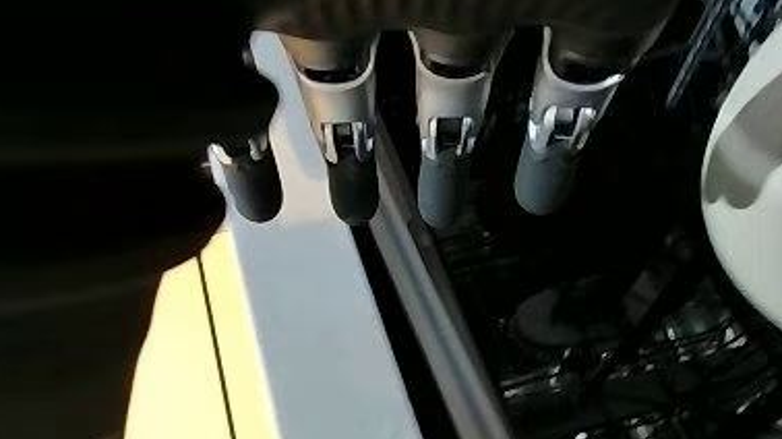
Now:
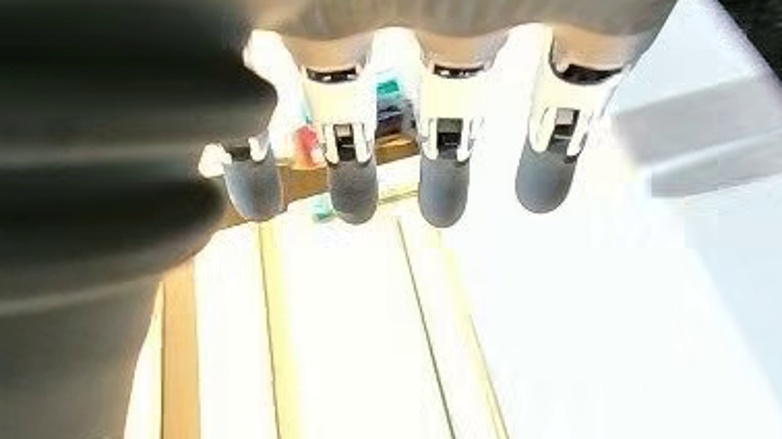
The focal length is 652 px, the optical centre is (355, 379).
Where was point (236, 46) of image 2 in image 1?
on the gripper
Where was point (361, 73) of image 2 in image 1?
on the gripper
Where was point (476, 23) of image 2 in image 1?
on the gripper
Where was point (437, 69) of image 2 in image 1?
on the gripper
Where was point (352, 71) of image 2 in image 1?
on the gripper
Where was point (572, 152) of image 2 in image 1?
on the gripper
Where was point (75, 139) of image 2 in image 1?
on the gripper
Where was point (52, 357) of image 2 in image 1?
on the gripper
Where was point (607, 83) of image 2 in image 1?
on the gripper
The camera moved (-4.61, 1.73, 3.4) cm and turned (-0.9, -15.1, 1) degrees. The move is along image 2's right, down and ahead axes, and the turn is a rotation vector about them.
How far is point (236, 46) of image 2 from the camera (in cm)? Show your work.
In image 1: it moves with the camera, so can't triangulate
Estimated depth: about 6.2 cm
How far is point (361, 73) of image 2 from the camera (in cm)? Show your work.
In image 1: it moves with the camera, so can't triangulate
Estimated depth: about 13.9 cm
